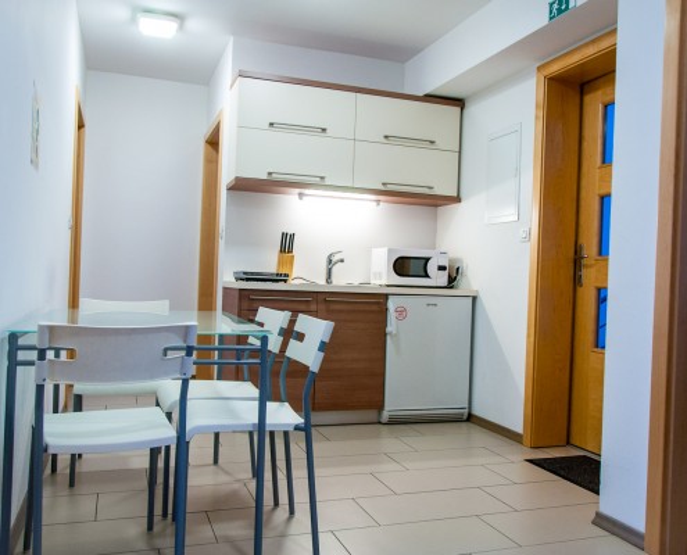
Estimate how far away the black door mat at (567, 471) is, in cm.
322.9
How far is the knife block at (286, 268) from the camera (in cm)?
431.6
